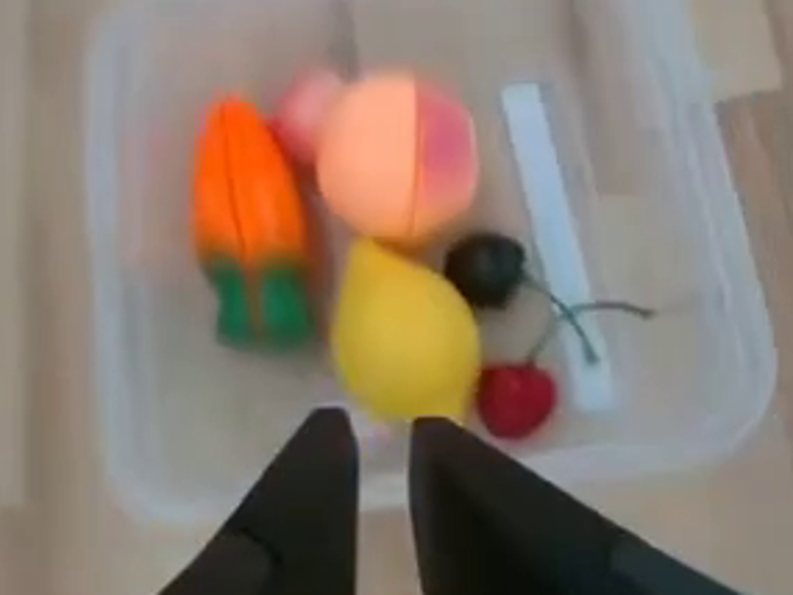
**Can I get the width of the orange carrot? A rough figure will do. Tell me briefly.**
Approximately 4 cm.

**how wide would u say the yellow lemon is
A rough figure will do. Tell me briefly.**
Somewhere near 4 cm.

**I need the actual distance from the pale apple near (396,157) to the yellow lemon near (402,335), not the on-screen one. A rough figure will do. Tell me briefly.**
Looks like 5 cm.

